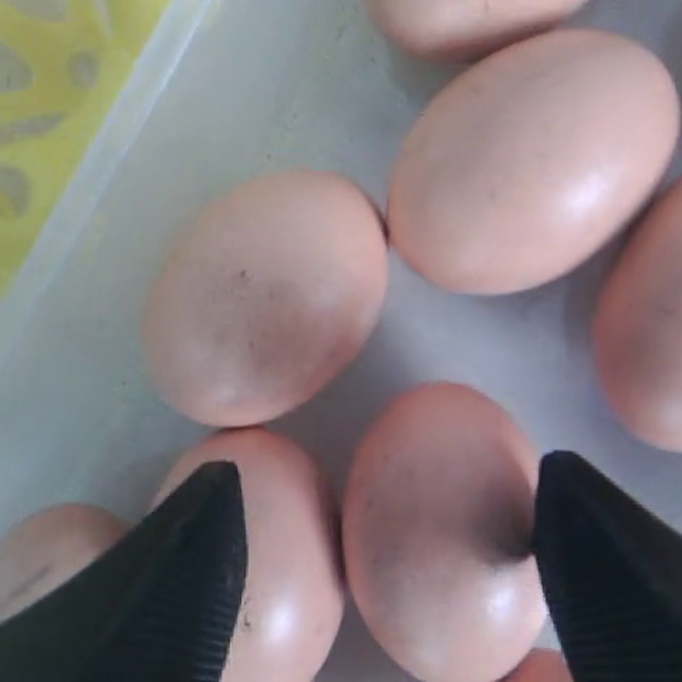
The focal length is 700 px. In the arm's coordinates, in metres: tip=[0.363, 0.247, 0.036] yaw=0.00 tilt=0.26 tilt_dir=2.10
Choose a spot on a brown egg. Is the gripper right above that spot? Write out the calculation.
Brown egg: at (527, 164)
Spot straight below the gripper: (389, 501)
Gap right in the picture ≈ 0.021 m
Gap up in the picture ≈ 0.059 m
Picture right, in the arm's axes = (cos(yaw), sin(yaw)) = (cos(0.00), sin(0.00)) = (1.000, 0.000)
Picture up, in the arm's axes = (-sin(yaw), cos(yaw)) = (0.000, 1.000)
Move = gap right × picture right + gap up × picture up = 0.021 × (1.000, 0.000) + 0.059 × (0.000, 1.000) = (0.021, 0.059) m
Goal = tip + move = (0.363, 0.247) + (0.021, 0.059) = (0.384, 0.306) m
Distance to move = √(0.021² + 0.059²) = 0.063 m
Lined up (within 0.02 m)? 0.063 ≥ 0.02, so no
